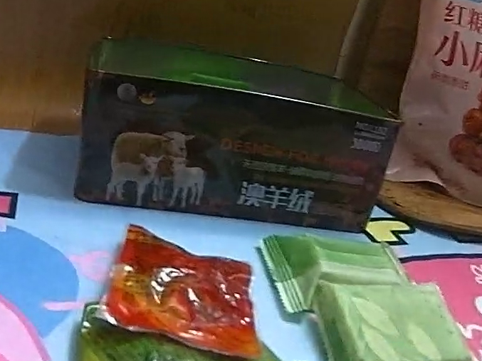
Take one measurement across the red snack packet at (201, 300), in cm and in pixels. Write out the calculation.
Real span ≈ 7.0 cm
Endpoints: (111, 270), (253, 318)
Span in the image = √((253 - 111)² + (318 - 270)²) = 150 px
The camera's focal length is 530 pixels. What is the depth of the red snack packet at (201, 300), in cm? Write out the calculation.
Depth = focal length · real span / span in the image = 530 · 7.0 / 150 = 24.7 cm
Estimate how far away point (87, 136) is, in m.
0.303
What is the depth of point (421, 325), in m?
0.239
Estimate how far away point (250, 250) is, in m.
0.309
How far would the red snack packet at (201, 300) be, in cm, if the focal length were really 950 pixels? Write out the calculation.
Depth = focal length · real span / span in the image = 950 · 7.0 / 150 = 44.3 cm
